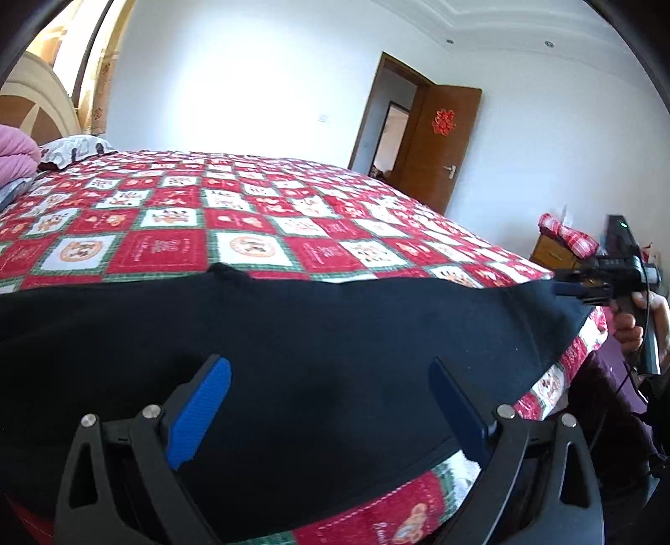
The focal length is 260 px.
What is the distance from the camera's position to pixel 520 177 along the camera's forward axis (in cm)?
172.0

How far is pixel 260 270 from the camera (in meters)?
0.229

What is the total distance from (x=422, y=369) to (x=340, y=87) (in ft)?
9.016

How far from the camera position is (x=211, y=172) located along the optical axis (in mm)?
593

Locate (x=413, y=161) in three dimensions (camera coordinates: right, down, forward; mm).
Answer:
(1048, -1508, 2714)

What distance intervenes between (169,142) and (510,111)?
10.612 ft

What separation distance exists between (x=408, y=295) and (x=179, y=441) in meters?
0.211

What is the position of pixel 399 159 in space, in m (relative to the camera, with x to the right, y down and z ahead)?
(0.933, -1.624, 2.907)

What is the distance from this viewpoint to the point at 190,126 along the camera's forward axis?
165.2 centimetres

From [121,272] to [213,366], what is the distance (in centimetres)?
14.8

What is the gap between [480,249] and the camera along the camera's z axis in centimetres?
56.3

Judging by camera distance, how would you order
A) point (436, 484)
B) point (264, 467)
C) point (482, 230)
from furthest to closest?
point (482, 230), point (436, 484), point (264, 467)

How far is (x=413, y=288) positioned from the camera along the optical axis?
0.239 meters

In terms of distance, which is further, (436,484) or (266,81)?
(266,81)

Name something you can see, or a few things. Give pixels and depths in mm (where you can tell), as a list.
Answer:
- headboard [38, 105]
- red checked quilt [168, 247]: 215 mm
- black pants [314, 336]: 165 mm

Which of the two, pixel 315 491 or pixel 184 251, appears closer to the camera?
pixel 315 491

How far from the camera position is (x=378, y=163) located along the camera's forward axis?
4370 millimetres

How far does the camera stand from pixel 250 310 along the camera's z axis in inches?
6.23
